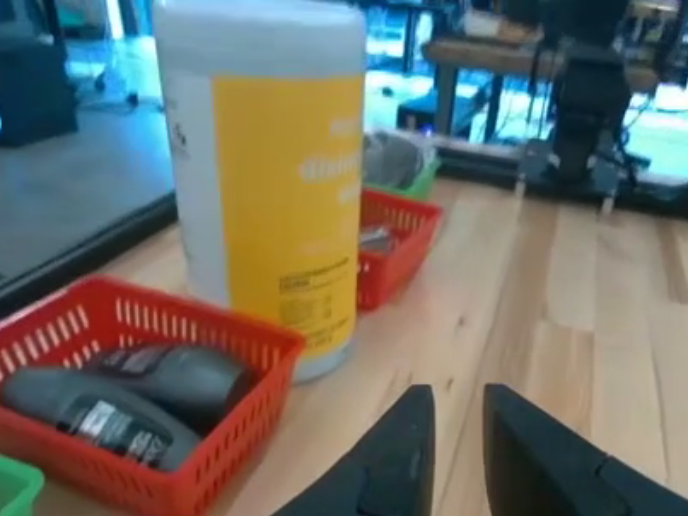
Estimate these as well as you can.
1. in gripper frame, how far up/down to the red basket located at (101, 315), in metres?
down by 0.062
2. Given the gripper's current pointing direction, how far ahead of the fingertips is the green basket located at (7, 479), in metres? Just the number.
0.082
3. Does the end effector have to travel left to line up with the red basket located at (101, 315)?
Yes
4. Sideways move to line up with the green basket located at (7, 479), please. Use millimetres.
left by 170
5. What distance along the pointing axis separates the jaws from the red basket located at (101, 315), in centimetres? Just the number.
22.4
